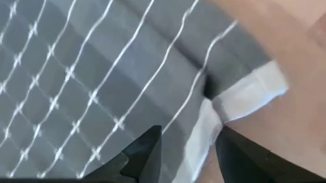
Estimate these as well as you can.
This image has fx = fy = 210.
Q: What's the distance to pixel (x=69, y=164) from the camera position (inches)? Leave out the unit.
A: 7.4
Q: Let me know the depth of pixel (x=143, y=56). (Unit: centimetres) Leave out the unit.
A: 15.3
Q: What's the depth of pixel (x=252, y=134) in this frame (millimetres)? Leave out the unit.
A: 131
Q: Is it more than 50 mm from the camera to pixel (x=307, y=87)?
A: Yes.
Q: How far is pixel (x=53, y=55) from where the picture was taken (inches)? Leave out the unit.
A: 7.4
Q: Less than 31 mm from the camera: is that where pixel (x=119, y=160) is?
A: No.
